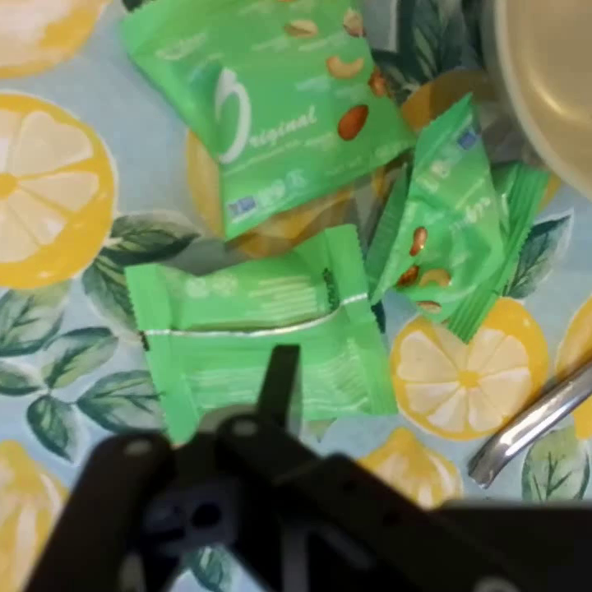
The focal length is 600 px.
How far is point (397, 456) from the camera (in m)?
0.296
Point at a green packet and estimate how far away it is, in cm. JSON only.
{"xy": [264, 72], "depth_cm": 21.6}
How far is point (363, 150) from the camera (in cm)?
23.4
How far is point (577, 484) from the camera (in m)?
0.315
